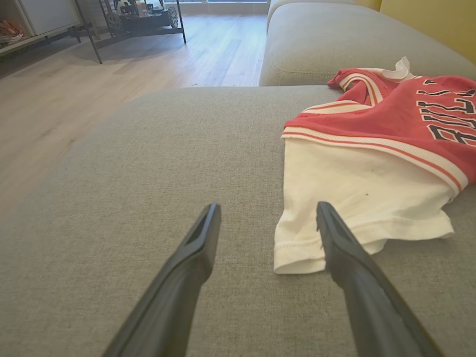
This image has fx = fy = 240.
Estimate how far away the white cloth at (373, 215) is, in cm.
16.8
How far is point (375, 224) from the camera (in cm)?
16.5
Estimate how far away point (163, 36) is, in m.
1.939
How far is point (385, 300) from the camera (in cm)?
6.0
